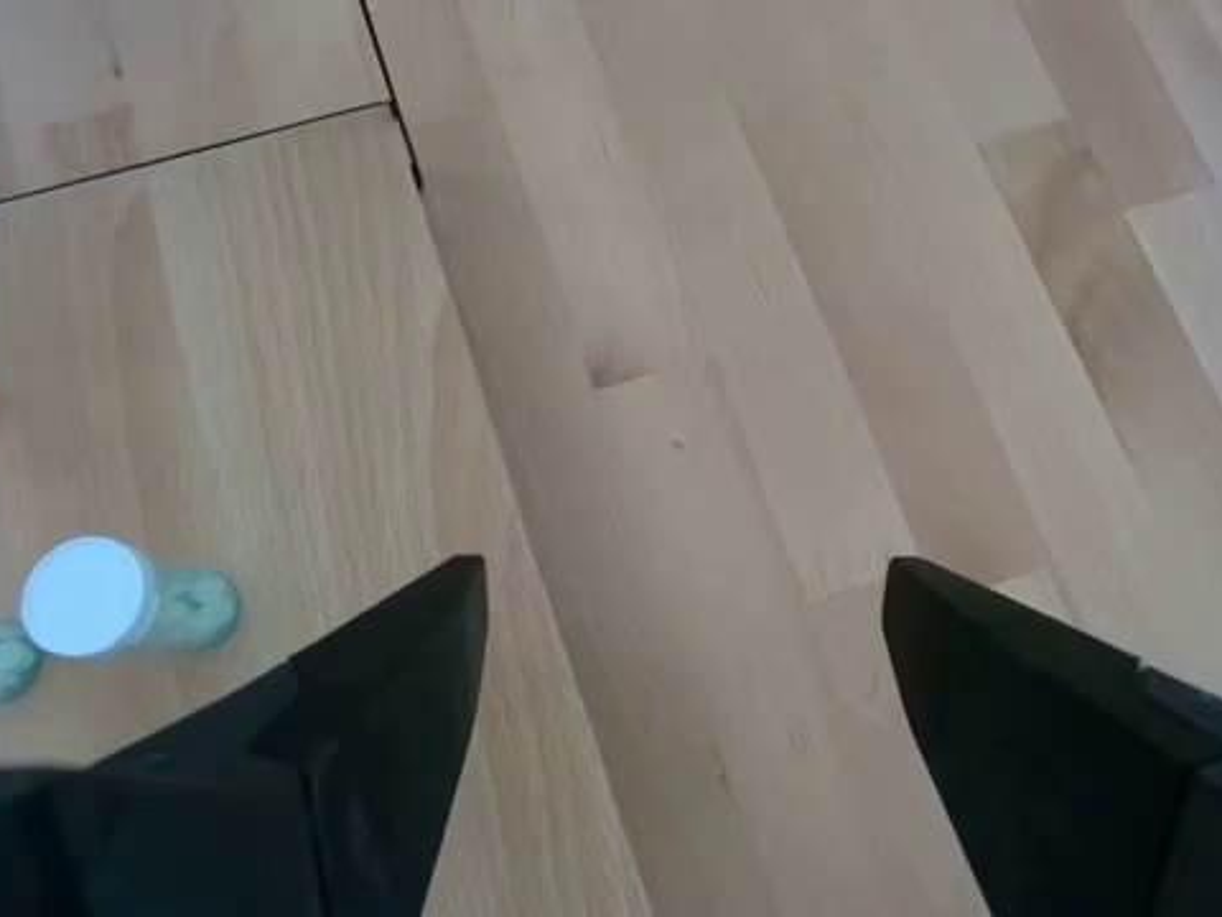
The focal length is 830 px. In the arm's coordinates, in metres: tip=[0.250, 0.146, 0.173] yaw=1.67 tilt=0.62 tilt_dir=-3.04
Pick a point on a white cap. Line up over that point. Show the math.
White cap: at (90, 607)
Where the gripper would land: (655, 649)
Error right in the picture ≈ -0.129 m
Error up in the picture ≈ 0.005 m
Picture right, in the arm's axes = (cos(yaw), sin(yaw)) = (cos(1.67), sin(1.67)) = (-0.099, 0.995)
Picture up, in the arm's axes = (-sin(yaw), cos(yaw)) = (-0.995, -0.099)
Move = error right × picture right + error up × picture up = -0.129 × (-0.099, 0.995) + 0.005 × (-0.995, -0.099) = (0.008, -0.129) m
Target = tip + move = (0.250, 0.146) + (0.008, -0.129) = (0.258, 0.017) m
Distance to move = √(0.008² + (-0.129)²) = 0.129 m
Lined up before moving (within 0.02 m)? 0.129 ≥ 0.02, so no
